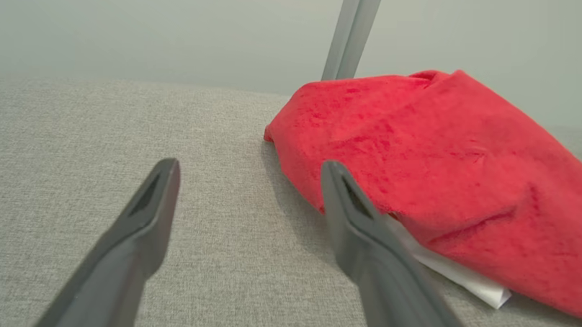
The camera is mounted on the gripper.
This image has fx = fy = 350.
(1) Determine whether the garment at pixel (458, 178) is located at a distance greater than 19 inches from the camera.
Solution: No
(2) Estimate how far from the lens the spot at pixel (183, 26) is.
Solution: Approx. 62.5 centimeters
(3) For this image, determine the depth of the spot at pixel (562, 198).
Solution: Approx. 23.2 centimeters
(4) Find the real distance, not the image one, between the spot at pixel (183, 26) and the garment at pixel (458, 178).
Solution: Approx. 56.9 centimeters
